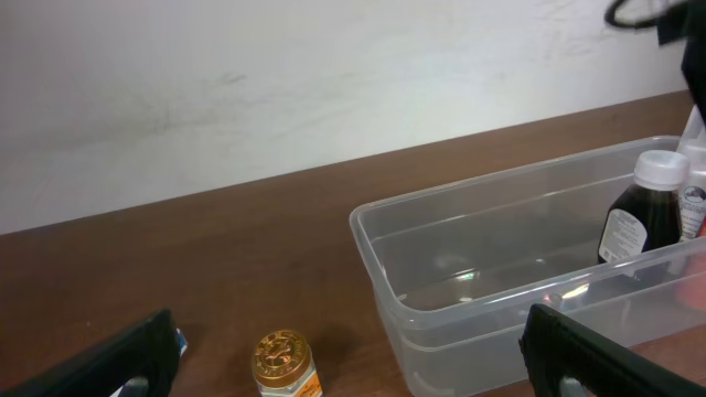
Query: I need to point straight at the jar @ (285, 375). How much left/right, how much up/down (metres)? No need to be exact. Use signs: + is right and down.
Result: [-0.04, +0.13]
Query: gripper to the container @ (479, 244): go left or go right?
Result: right
Query: How far forward until the jaws are level with the container @ (479, 244) (metres)? No need to be exact.
Result: 0.22
